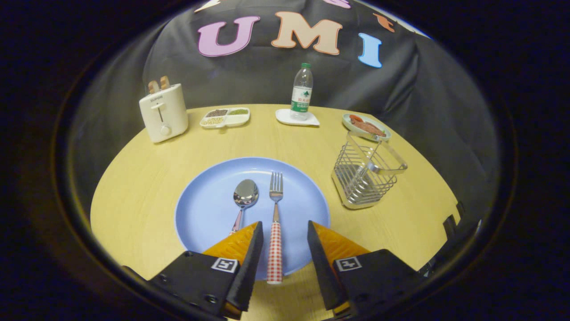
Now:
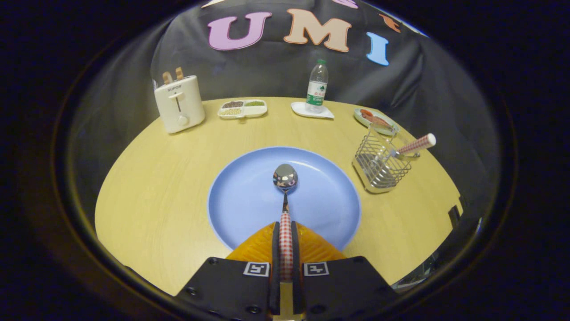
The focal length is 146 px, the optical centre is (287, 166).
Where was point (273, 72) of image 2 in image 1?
[261, 79]
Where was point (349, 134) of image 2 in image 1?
[333, 142]
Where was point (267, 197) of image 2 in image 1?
[230, 209]
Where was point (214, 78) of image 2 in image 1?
[203, 85]
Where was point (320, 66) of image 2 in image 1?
[305, 70]
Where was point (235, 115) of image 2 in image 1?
[216, 125]
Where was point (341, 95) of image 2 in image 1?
[331, 100]
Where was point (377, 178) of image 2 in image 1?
[357, 190]
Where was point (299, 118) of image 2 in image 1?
[281, 126]
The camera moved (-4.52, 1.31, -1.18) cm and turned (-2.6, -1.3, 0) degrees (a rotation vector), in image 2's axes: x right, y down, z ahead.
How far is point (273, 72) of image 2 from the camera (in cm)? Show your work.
Same point in image 1: (261, 79)
Lens distortion: too large to triangulate
Estimated depth: about 55.6 cm
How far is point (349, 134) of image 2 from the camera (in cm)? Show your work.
Same point in image 1: (333, 142)
Lens distortion: too large to triangulate
Estimated depth: about 39.6 cm
